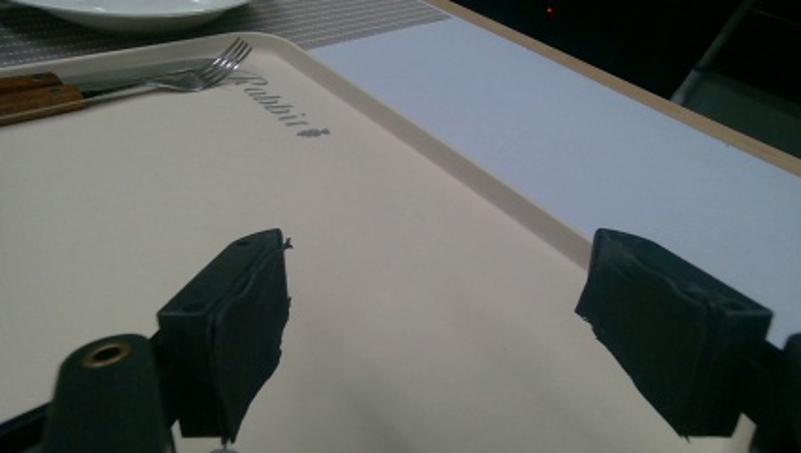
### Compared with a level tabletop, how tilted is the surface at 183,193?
1°

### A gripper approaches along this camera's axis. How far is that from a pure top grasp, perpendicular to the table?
46°

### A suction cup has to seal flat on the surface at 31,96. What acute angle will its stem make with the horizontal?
81°

